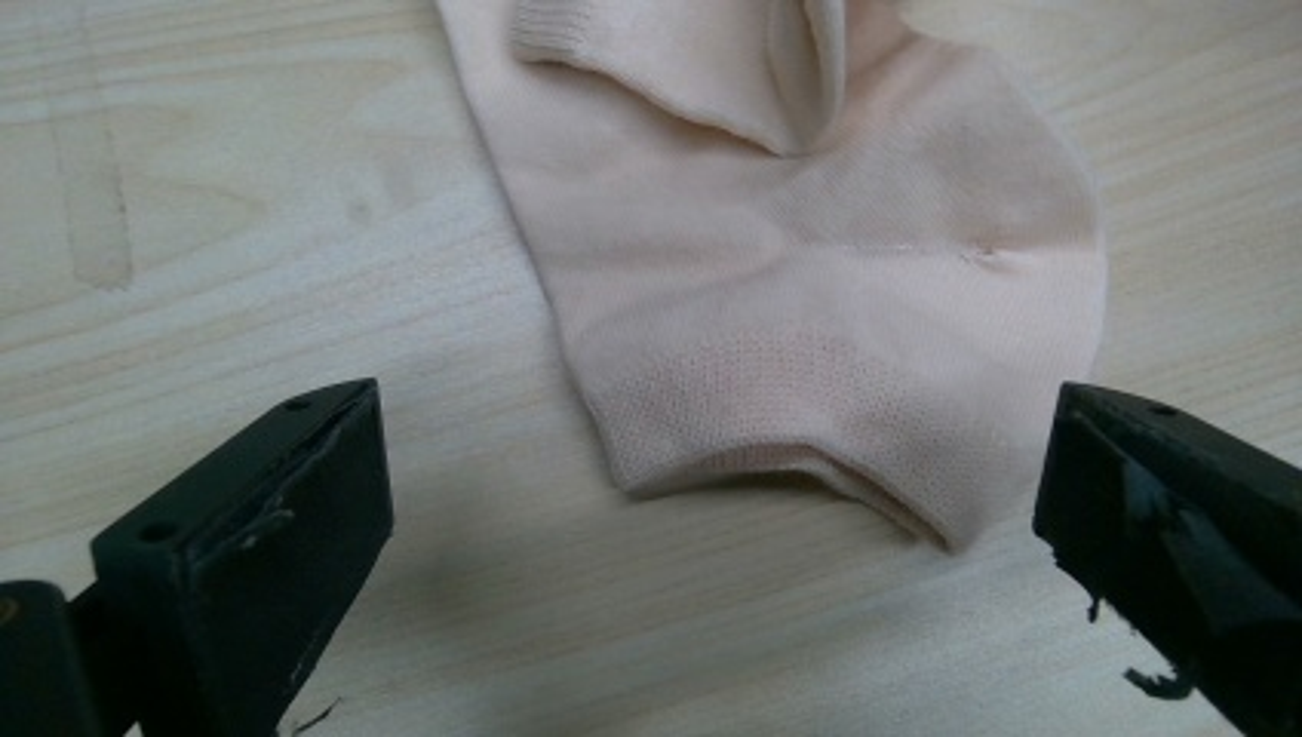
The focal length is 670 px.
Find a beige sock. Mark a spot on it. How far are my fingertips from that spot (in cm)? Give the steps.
Where the fingertips would meet: at (707, 413), depth ≈ 11.4 cm
Beige sock: at (830, 302), depth ≈ 12.3 cm
Forward = object depth - fingertip depth = 12.3 - 11.4 = 0.9 cm
Right of the fingertips ≈ 2.4 cm
Down from the fingertips ≈ -2.0 cm
Total distance = √(forward² + right² + down²) = √(0.9² + 2.4² + (-2.0)²) = 3.3 cm
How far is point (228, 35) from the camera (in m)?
0.127
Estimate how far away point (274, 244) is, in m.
0.121
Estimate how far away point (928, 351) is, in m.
0.123
